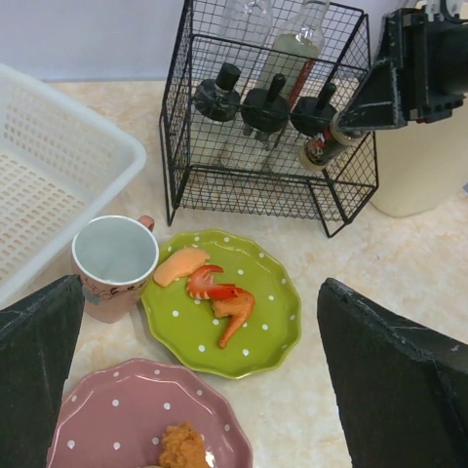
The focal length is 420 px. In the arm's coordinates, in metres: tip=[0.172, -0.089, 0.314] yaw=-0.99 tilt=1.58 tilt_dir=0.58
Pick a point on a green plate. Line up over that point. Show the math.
Green plate: pixel (184, 326)
Going straight down, the gripper lands: below the image
Offset right in the image ≈ 0.057 m
Offset up in the image ≈ 0.147 m
Image right, in the arm's axes = (cos(yaw), sin(yaw)) = (cos(-0.99), sin(-0.99)) = (0.549, -0.836)
Image up, in the arm's axes = (-sin(yaw), cos(yaw)) = (0.836, 0.549)
Move = offset right × image right + offset up × image up = 0.057 × (0.549, -0.836) + 0.147 × (0.836, 0.549) = (0.154, 0.033) m
Target = tip + move = (0.172, -0.089) + (0.154, 0.033) = (0.326, -0.056) m
Distance to move = √(0.154² + 0.033²) = 0.157 m
Lined up already (within 0.02 m)? 0.157 ≥ 0.02, so no
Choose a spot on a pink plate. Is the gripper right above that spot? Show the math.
Pink plate: pixel (138, 397)
Going straight down, the gripper lands: below the image
Offset right in the image ≈ 0.012 m
Offset up in the image ≈ 0.064 m
Image right, in the arm's axes = (cos(yaw), sin(yaw)) = (cos(-0.99), sin(-0.99)) = (0.549, -0.836)
Image up, in the arm's axes = (-sin(yaw), cos(yaw)) = (0.836, 0.549)
Move = offset right × image right + offset up × image up = 0.012 × (0.549, -0.836) + 0.064 × (0.836, 0.549) = (0.060, 0.025) m
Target = tip + move = (0.172, -0.089) + (0.060, 0.025) = (0.232, -0.064) m
Distance to move = √(0.060² + 0.025²) = 0.065 m
Lined up (within 0.02 m)? 0.065 ≥ 0.02, so no
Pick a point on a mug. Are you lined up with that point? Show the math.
Mug: pixel (115, 253)
Going straight down, the gripper lands: below the image
Offset right in the image ≈ -0.031 m
Offset up in the image ≈ 0.197 m
Image right, in the arm's axes = (cos(yaw), sin(yaw)) = (cos(-0.99), sin(-0.99)) = (0.549, -0.836)
Image up, in the arm's axes = (-sin(yaw), cos(yaw)) = (0.836, 0.549)
Move = offset right × image right + offset up × image up = -0.031 × (0.549, -0.836) + 0.197 × (0.836, 0.549) = (0.148, 0.134) m
Target = tip + move = (0.172, -0.089) + (0.148, 0.134) = (0.320, 0.045) m
Distance to move = √(0.148² + 0.134²) = 0.200 m
Lined up (within 0.02 m)? 0.200 ≥ 0.02, so no
